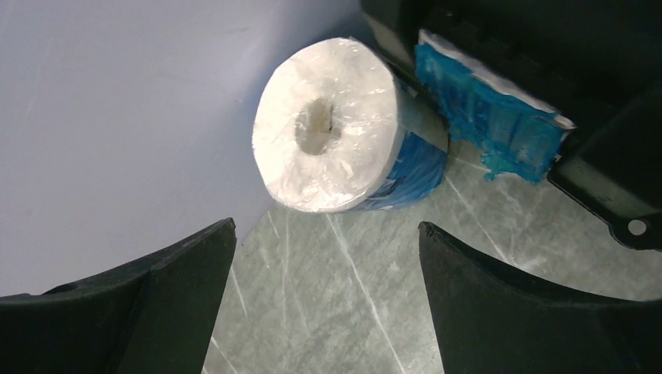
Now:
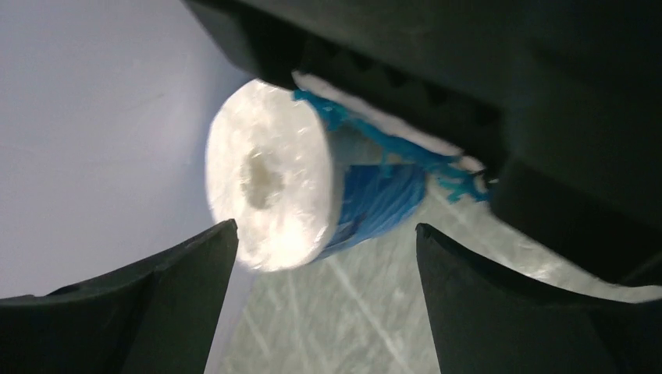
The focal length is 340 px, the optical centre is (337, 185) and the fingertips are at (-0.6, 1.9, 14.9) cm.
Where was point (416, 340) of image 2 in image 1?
[401, 310]
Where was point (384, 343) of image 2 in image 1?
[370, 310]
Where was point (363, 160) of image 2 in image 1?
[417, 130]
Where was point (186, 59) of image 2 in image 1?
[279, 4]
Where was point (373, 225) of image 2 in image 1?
[401, 193]
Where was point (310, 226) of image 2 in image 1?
[363, 175]
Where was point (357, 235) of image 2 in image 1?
[389, 197]
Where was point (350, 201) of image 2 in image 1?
[401, 161]
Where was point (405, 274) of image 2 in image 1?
[405, 251]
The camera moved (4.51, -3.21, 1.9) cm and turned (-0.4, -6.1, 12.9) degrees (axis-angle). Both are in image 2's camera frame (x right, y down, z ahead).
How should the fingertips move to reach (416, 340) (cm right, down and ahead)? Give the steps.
Match in image 1: (401, 310)
Lens distortion: small
Without the rotation = (401, 310) rotated by (0.4, 6.1, -12.9) degrees = (466, 289)
Shift in y = 289 - 340 = -51 px
Pixels from centre = 289 - 185 = 104 px
Depth = (focal length * move down - pixels from centre * move ahead) / shift = (340 * (-3.21) - 104 * 1.9) / (-51) = (-1091.4 - 197.6) / (-51) = -1289 / (-51) = 25.3 cm
Right of the camera = (x - centre x) * depth / focal length = (416 - 337) * 25.3 / 340 = 5.9 cm
Down from the camera = (y - centre y) * depth / focal length = (340 - 185) * 25.3 / 340 = 11.5 cm
Offset = (right, down, depth) - fingertips = (5.9, 11.5, 25.3) - (-0.6, 1.9, 14.9) = (6.5, 9.6, 10.4) cm
Would the fingertips close on that exact spot? no
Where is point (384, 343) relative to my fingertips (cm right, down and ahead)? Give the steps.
Match in image 1: (370, 310)
Lens distortion: small
Without the rotation = (370, 310) rotated by (0.4, 6.1, -12.9) degrees = (434, 295)
Shift in x = 434 - 384 = 50 px
Pixels from centre = 434 - 337 = 97 px
Depth = (focal length * move right - pixels from centre * move ahead) / shift = (340 * 4.51 - 97 * 1.9) / 50 = (1533.4 - 184.3) / 50 = 1349.1 / 50 = 27.0 cm
Right of the camera = (x - centre x) * depth / focal length = (384 - 337) * 27.0 / 340 = 3.7 cm
Down from the camera = (y - centre y) * depth / focal length = (343 - 185) * 27.0 / 340 = 12.5 cm
Offset = (right, down, depth) - fingertips = (3.7, 12.5, 27.0) - (-0.6, 1.9, 14.9) = (4.3, 10.6, 12.1) cm
Would the fingertips close on that exact spot? no
